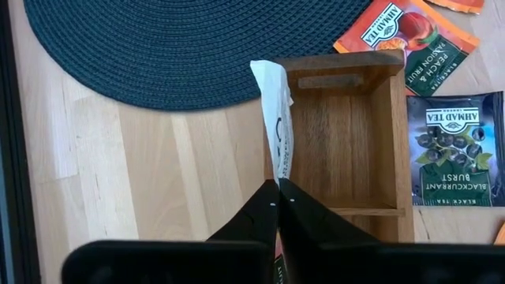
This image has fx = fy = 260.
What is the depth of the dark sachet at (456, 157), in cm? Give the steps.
Physical size ~ 7.4 cm
Opposite edges: (455, 96), (458, 205)
Size in the image = sqrt((458 - 455)**2 + (205 - 96)**2) = 109 px
Depth = focal length * physical size / size in the image = 260 * 7.4 / 109 = 17.7 cm
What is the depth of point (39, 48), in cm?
24.6
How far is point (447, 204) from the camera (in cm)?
17.0
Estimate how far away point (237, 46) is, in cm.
20.6
